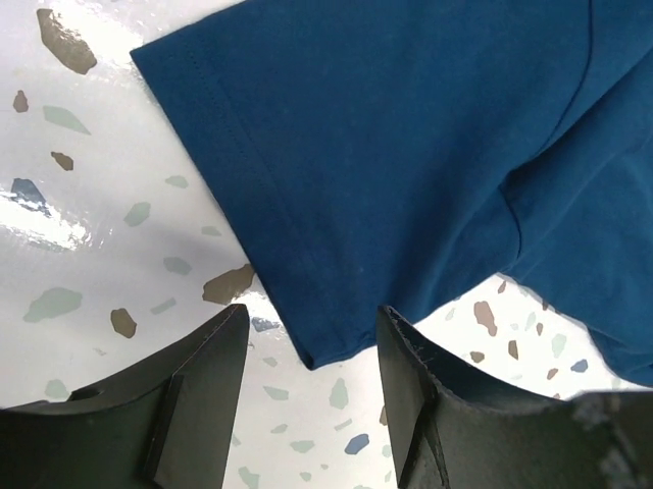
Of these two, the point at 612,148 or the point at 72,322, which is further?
the point at 612,148

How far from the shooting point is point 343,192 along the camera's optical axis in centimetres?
18.5

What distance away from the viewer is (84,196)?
0.15m

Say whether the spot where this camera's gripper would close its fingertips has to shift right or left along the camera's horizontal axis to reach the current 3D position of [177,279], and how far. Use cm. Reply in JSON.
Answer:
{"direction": "left", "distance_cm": 5.8}

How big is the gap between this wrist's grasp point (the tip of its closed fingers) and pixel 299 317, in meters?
0.05

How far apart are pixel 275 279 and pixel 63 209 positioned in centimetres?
8.8

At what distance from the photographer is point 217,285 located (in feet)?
0.57

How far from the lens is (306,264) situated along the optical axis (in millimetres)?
188

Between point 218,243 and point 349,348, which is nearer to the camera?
point 218,243

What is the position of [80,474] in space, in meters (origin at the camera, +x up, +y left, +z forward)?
(-0.031, 0.034, 0.053)

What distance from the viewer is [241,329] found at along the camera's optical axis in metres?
0.13

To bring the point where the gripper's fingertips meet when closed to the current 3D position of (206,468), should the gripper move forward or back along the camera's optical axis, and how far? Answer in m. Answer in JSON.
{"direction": "back", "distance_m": 0.051}

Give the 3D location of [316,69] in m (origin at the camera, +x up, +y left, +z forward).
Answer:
(0.076, 0.007, 0.169)

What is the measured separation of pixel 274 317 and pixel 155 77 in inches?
4.42

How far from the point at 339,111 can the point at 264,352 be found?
0.387 ft

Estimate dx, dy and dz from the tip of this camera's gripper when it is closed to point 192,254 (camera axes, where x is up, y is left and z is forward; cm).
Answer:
(2.2, 5.1, 2.0)

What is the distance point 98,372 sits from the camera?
0.16 metres

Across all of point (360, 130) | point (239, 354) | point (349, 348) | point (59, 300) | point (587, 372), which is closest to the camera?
point (239, 354)

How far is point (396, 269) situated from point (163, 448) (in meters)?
0.15

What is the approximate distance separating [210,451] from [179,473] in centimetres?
2.2

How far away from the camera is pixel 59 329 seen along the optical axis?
155 millimetres

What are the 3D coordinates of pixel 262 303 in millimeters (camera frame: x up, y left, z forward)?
(-26, 33, 185)

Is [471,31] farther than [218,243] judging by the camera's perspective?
Yes

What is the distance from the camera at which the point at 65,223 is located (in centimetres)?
14.7

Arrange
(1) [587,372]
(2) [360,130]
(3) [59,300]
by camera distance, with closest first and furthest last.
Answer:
1. (3) [59,300]
2. (2) [360,130]
3. (1) [587,372]

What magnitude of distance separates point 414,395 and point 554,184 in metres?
0.18

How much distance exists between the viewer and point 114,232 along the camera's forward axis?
155mm
